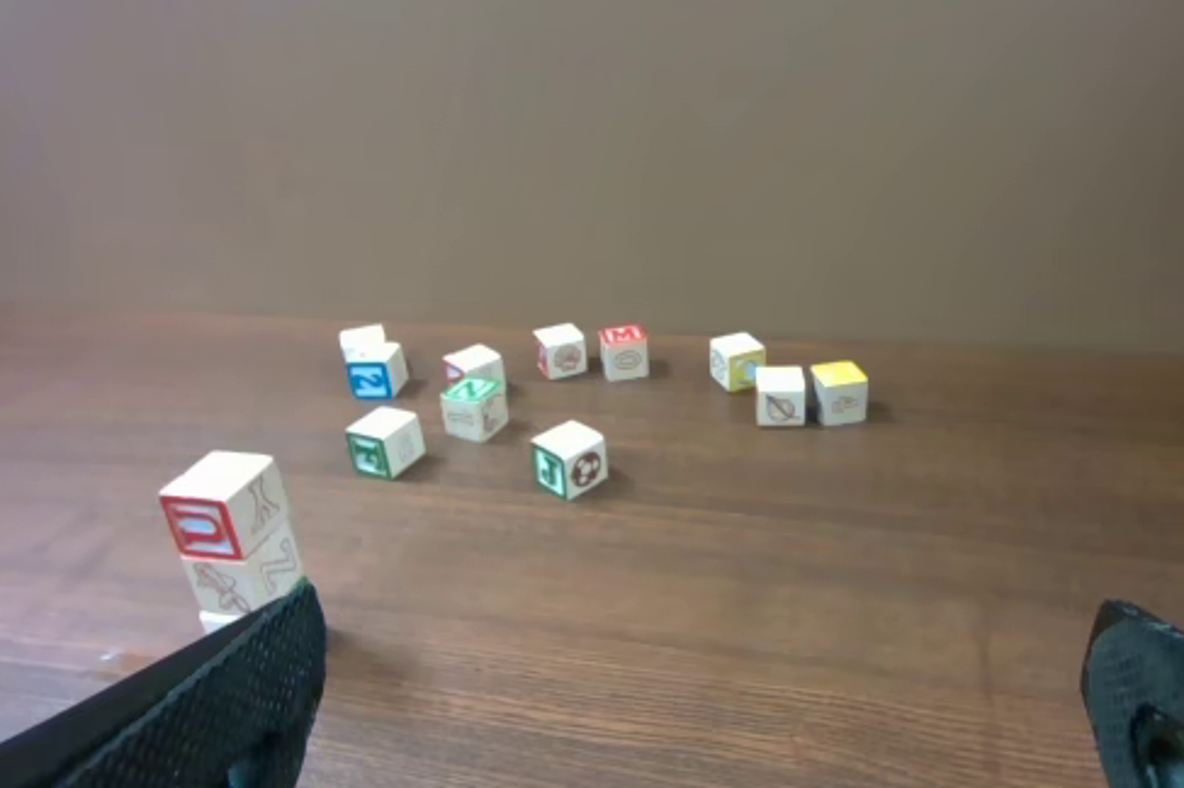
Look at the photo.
Seen from the camera, the red-faced cube at pixel x=222, y=499 lies at a depth of 0.295 metres.
The breadth of the pale wooden cube at pixel x=570, y=446 is about 0.040 metres.
The span of the green-lettered cube at pixel x=472, y=400 from edge to edge is 0.039 metres.
